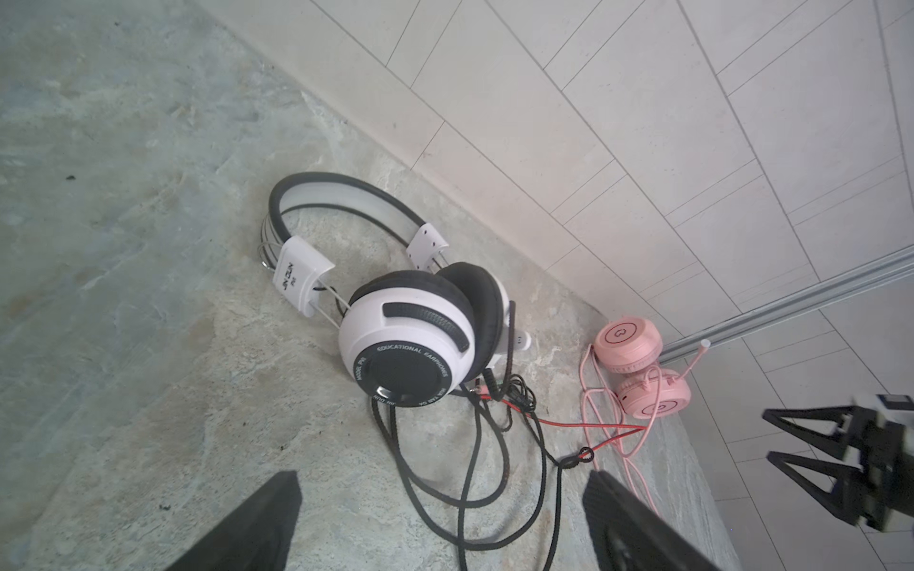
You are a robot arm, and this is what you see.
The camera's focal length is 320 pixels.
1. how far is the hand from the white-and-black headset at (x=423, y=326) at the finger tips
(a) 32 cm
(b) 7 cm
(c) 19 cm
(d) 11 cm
d
